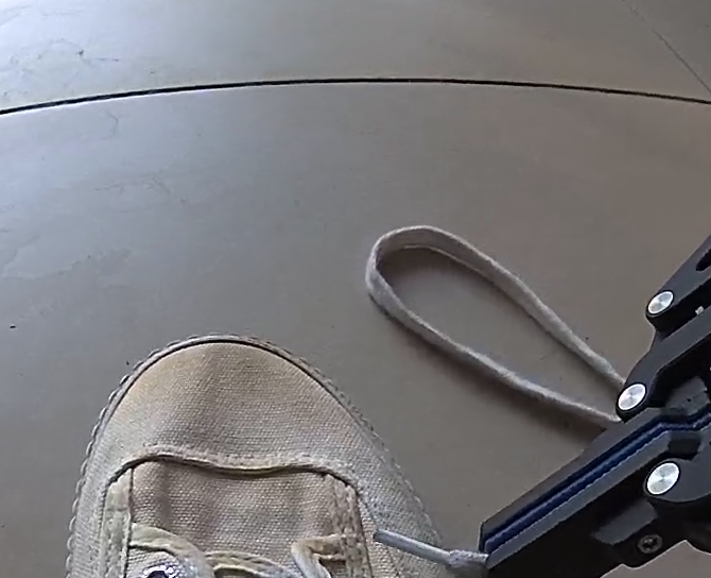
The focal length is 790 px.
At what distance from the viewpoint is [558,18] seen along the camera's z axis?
1.544 ft

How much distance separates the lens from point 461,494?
0.733 feet

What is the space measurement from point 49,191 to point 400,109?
0.521ft

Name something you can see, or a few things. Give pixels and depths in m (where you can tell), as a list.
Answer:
- white lace [416,547]
- worn beige canvas shoe [246,495]: 0.164 m

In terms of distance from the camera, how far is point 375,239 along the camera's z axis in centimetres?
29.5

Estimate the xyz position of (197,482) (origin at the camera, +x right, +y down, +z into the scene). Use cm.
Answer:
(-3.4, 4.0, 16.4)

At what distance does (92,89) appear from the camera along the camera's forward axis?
345mm

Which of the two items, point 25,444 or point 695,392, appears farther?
point 25,444

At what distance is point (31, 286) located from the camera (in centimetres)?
25.9

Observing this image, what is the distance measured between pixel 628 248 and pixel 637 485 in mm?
201

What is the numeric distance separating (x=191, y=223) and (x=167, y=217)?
0.010 meters

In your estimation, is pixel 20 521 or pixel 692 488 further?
pixel 20 521

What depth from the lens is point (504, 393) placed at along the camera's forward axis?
25.2 centimetres

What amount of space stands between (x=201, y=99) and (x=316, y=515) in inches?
9.22

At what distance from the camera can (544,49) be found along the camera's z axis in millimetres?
434

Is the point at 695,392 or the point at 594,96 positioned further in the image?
the point at 594,96

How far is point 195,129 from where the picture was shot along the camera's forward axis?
330 millimetres

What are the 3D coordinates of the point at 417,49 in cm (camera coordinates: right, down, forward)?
(3.0, -12.7, 40.6)
